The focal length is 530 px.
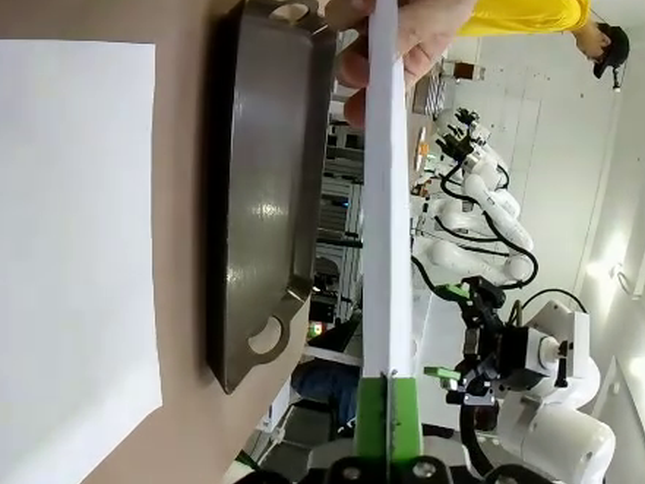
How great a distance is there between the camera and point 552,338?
562 mm

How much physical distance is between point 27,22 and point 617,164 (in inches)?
178.93

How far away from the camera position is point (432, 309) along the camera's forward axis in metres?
2.587

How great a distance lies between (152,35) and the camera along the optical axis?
0.345m

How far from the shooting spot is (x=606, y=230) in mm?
4064

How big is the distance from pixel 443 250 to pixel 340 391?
35.47 inches

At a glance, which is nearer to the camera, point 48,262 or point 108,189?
point 48,262

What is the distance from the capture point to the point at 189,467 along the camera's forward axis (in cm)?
52.0

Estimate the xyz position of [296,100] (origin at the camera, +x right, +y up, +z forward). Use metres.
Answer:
(-0.035, 0.178, 0.647)

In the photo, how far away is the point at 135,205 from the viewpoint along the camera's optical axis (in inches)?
14.51

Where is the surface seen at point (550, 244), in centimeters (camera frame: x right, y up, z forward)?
(212.1, -1.6, 459.3)

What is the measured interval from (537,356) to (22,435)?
519mm

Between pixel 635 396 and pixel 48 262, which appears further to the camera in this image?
pixel 635 396

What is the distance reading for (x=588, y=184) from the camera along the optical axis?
14.241 ft

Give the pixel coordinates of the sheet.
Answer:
(385, 167)

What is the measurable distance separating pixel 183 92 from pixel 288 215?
319mm

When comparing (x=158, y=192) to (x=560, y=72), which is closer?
(x=158, y=192)

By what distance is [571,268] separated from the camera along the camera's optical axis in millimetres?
4545
